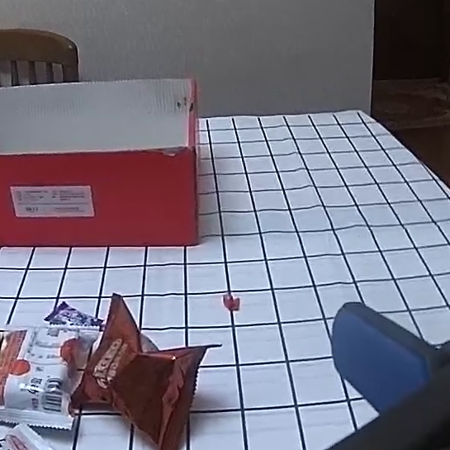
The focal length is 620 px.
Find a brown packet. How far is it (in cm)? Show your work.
Pixel: (147, 385)
Opposite edges: (91, 355), (193, 397)
Span in pixels = sqrt((193 - 91)^2 + (397 - 355)^2) = 110 px
Real span ≈ 7.2 cm
Distance = focal length * real span / span in pixels = 620 * 7.2 / 110 = 40.6 cm
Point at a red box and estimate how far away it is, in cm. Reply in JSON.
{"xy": [87, 161], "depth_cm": 55.5}
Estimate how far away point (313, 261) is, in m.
0.549
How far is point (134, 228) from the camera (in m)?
0.588
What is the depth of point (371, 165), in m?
0.716
